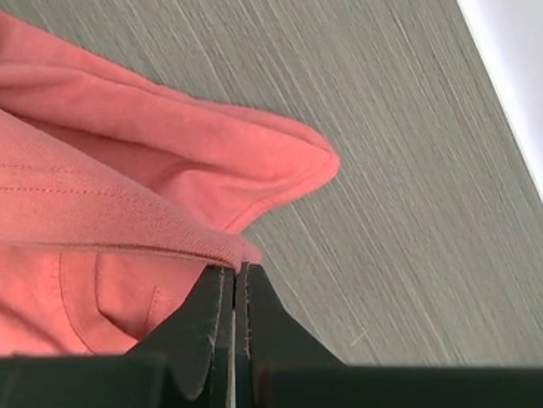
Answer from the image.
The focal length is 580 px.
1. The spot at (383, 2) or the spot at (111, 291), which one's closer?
The spot at (111, 291)
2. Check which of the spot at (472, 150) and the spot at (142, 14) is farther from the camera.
The spot at (472, 150)
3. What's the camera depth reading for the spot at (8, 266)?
Roughly 0.291 metres
